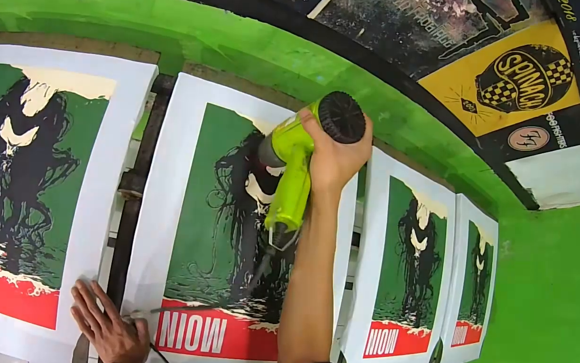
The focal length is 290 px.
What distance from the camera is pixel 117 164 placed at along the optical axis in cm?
44.0

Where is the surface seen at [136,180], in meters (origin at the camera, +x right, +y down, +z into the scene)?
(-0.296, -0.008, 0.515)

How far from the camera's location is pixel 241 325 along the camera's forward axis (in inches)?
19.53

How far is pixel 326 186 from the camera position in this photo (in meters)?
0.359

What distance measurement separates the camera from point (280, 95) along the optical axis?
0.647m

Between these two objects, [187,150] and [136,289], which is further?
[187,150]

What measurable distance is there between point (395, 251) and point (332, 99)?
0.519 metres

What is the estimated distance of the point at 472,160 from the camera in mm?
974

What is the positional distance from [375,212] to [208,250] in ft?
1.386

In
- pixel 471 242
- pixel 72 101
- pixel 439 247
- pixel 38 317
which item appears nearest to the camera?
pixel 38 317

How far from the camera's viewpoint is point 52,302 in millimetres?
336

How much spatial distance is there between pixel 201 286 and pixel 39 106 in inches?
18.32

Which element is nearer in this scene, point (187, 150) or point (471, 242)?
point (187, 150)

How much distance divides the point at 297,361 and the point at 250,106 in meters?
0.473

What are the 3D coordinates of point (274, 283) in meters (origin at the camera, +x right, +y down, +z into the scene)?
(-0.027, 0.195, 0.541)

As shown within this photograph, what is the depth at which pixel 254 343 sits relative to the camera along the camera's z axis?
19.79 inches

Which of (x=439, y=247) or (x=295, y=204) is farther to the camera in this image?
(x=439, y=247)

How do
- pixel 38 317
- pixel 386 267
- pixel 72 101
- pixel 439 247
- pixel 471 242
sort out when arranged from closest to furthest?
pixel 38 317 < pixel 72 101 < pixel 386 267 < pixel 439 247 < pixel 471 242

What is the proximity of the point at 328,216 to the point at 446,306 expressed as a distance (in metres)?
0.790

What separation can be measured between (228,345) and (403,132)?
2.632ft

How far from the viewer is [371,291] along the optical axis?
0.668 metres

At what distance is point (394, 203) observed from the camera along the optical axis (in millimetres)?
759

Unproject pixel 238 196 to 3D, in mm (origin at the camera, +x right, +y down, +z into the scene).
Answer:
(-96, 29, 543)
